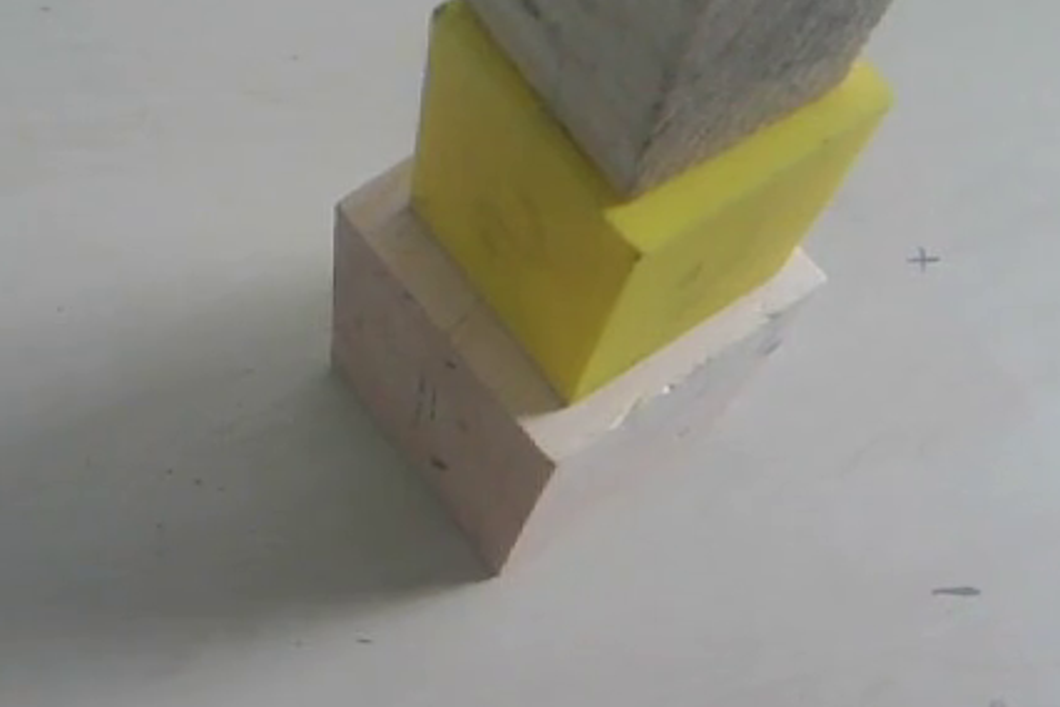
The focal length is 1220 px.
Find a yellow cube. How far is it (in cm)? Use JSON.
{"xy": [593, 275], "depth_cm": 21.8}
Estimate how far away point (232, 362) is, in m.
0.34
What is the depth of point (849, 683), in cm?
32.6
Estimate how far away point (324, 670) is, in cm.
31.3
